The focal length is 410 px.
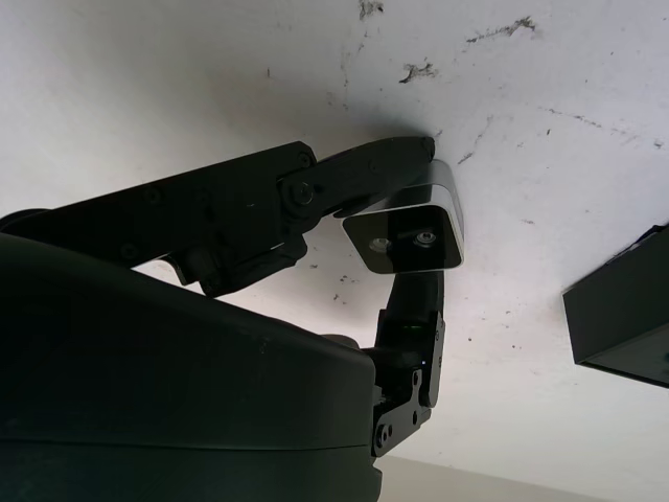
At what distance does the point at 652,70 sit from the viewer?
0.370 feet

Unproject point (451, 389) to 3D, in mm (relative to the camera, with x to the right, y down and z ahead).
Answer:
(92, 117, 349)

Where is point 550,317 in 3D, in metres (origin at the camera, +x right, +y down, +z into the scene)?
(0.115, 0.036, 0.228)

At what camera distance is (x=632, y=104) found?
12.1 centimetres

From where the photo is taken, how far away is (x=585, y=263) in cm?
18.4

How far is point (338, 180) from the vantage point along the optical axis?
0.338 feet

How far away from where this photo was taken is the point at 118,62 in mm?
140

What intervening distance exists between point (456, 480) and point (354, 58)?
2.258ft

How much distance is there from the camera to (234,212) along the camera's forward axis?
3.45 inches

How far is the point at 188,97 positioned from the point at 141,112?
0.93 inches

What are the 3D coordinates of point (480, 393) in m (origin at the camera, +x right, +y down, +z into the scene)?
(0.116, 0.119, 0.346)

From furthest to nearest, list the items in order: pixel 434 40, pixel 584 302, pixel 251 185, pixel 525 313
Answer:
pixel 525 313 → pixel 584 302 → pixel 434 40 → pixel 251 185

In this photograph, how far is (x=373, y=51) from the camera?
0.401ft

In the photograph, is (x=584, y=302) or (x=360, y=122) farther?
(x=584, y=302)

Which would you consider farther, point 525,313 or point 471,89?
point 525,313

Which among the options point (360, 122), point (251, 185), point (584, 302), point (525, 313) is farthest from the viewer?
point (525, 313)

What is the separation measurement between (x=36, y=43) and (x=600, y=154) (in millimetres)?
195

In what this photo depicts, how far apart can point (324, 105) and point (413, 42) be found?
1.42 inches

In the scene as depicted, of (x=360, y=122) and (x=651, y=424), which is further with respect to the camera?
(x=651, y=424)

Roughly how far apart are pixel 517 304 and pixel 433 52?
152 mm

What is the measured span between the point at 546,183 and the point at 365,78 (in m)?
0.077

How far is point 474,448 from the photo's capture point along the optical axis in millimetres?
510

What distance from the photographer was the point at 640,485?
52.1 centimetres
